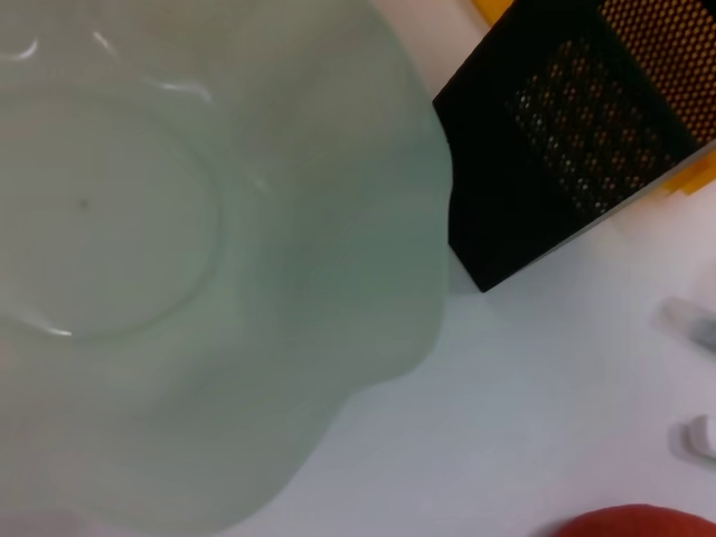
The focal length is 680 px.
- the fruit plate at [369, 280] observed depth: 24.8 cm.
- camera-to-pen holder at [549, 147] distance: 22.4 cm.
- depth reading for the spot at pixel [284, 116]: 25.4 cm.
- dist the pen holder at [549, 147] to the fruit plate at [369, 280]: 7.7 cm.
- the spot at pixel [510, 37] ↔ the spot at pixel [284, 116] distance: 8.5 cm.
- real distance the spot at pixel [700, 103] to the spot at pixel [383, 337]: 12.4 cm.
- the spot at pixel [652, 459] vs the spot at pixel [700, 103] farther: The spot at pixel [652, 459].
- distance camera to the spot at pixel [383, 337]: 24.7 cm.
